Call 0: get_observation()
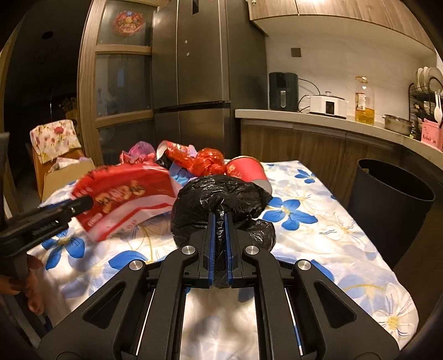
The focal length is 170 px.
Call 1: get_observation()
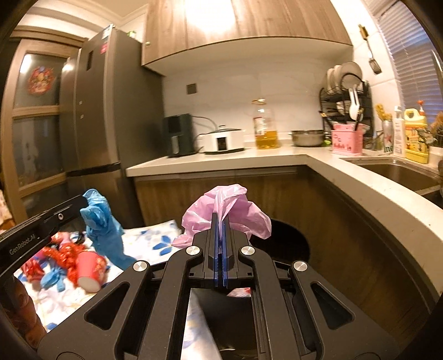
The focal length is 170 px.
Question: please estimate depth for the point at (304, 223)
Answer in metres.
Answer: 0.76 m

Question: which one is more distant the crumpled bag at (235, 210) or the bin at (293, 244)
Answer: The bin

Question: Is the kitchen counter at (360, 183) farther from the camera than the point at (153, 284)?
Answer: Yep

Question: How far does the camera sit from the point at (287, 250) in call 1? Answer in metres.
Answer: 0.31 m

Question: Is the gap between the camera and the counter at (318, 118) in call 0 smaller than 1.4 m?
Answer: Yep

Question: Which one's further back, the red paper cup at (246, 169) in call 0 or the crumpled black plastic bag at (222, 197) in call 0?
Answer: The red paper cup

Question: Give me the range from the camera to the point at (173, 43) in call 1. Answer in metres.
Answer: 0.86 m

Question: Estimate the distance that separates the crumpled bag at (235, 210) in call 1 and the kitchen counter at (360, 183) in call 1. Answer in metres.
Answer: 0.30 m

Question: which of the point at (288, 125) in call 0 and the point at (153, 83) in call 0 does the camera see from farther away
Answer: The point at (153, 83) in call 0

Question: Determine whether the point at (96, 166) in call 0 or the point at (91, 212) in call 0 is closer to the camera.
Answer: The point at (91, 212) in call 0

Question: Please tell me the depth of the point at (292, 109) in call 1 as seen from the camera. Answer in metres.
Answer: 1.16 m

